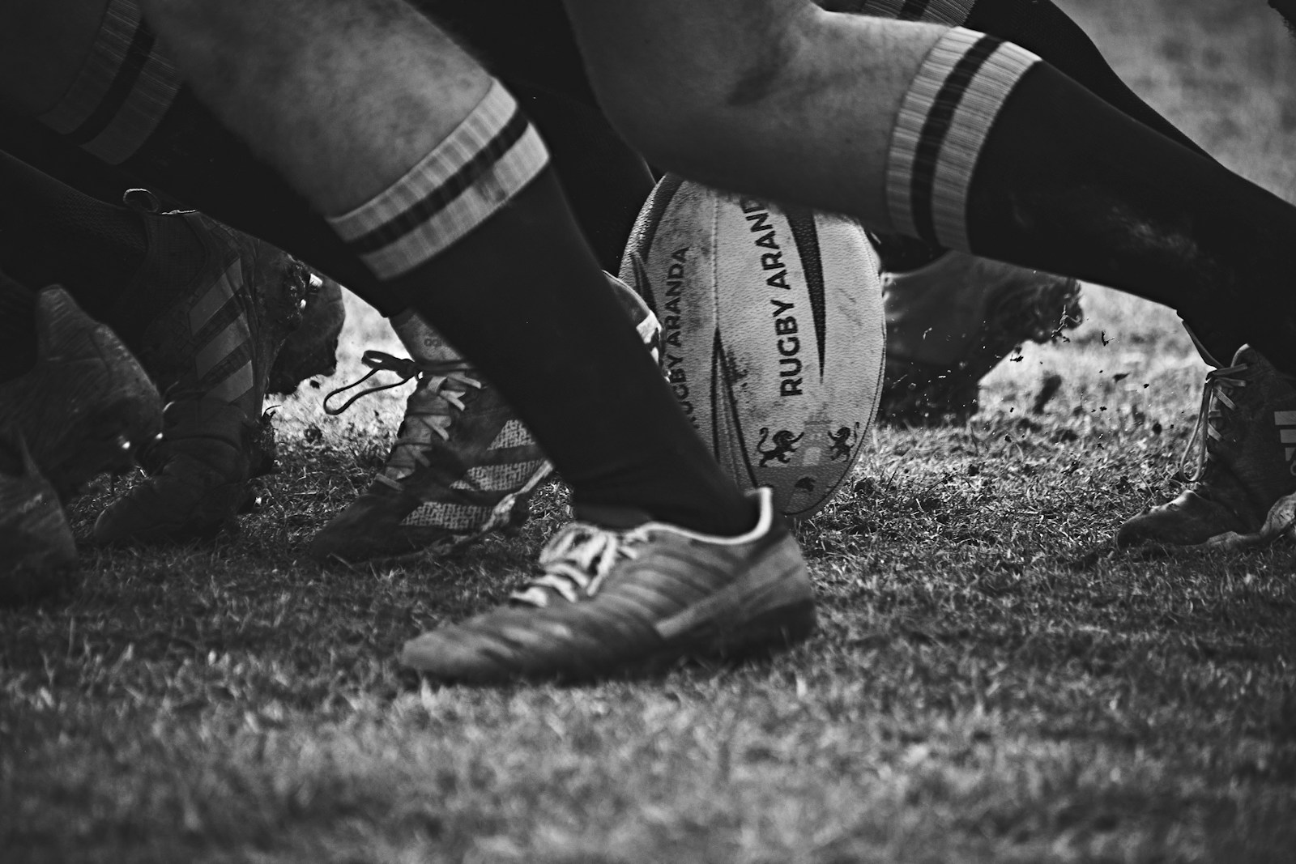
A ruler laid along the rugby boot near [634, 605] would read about 26 cm.
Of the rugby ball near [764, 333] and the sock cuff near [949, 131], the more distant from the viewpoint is the rugby ball.
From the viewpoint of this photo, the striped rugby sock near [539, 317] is 126 cm away.
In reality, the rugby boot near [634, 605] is 9 cm wide.
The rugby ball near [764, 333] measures 19 cm across.
